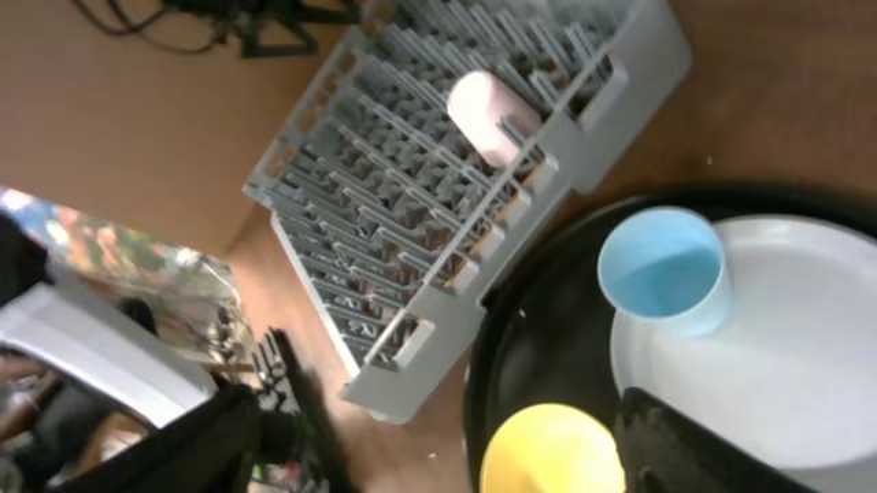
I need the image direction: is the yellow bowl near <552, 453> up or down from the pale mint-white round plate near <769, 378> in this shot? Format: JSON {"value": "down"}
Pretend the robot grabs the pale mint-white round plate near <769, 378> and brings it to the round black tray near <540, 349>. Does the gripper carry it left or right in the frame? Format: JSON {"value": "left"}
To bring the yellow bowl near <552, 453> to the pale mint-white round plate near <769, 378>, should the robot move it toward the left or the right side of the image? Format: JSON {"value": "right"}
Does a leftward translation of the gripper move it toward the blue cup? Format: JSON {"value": false}
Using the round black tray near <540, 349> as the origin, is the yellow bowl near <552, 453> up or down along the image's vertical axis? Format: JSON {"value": "down"}
